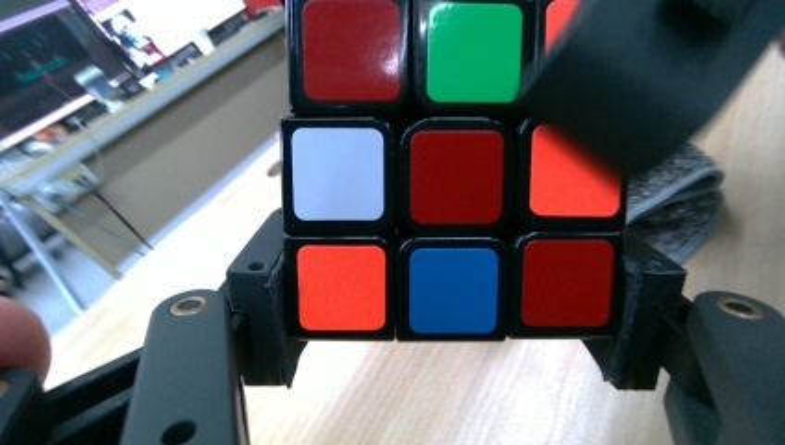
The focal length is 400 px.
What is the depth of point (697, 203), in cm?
19.5
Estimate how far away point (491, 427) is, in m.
0.167
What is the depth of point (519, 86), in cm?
7.1
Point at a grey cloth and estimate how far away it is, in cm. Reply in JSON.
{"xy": [674, 193], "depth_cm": 18.4}
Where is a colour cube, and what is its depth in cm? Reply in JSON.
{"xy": [454, 208], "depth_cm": 7.6}
